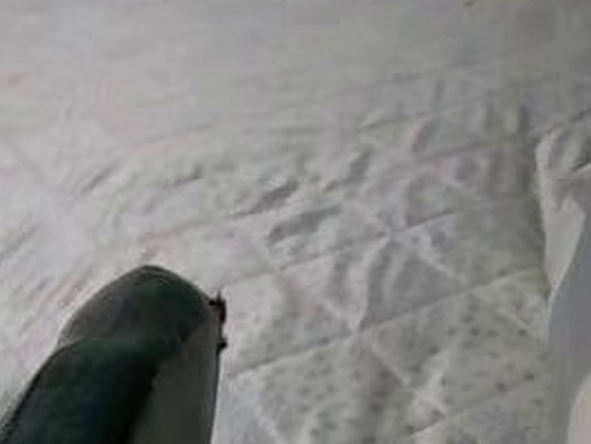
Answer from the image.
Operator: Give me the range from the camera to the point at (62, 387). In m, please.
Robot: Approx. 0.072 m.
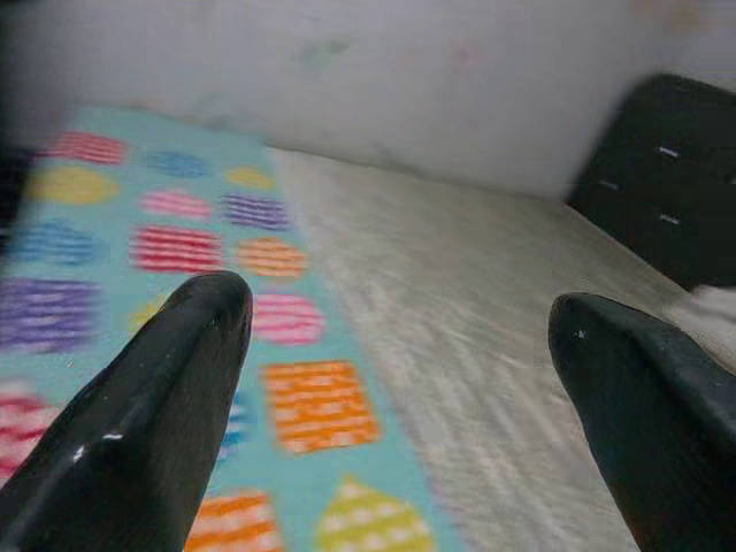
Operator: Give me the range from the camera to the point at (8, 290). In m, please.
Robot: Approx. 0.579 m.
